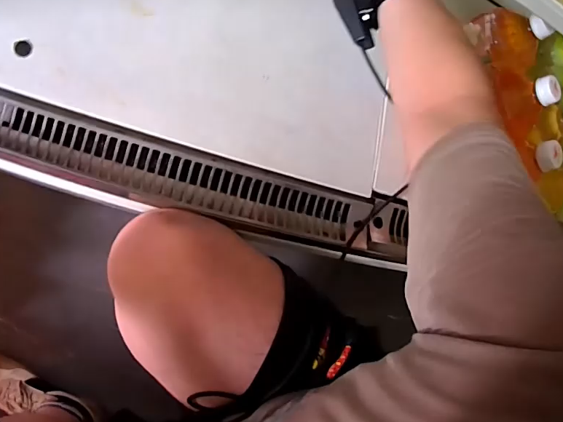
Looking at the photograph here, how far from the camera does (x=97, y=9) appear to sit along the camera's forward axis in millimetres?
440

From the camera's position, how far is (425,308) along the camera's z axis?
0.266m

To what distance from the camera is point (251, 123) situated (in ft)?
1.686

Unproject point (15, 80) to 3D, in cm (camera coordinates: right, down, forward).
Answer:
(-28.6, -13.4, 40.8)

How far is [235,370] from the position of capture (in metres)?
0.441

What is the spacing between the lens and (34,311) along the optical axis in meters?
0.747

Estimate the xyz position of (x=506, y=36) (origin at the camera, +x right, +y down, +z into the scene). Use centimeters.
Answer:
(29.5, -19.6, 48.5)

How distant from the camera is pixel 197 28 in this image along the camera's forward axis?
48.6 cm

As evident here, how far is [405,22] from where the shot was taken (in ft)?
1.312

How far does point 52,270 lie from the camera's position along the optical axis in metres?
0.753

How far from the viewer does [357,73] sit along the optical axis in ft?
1.903
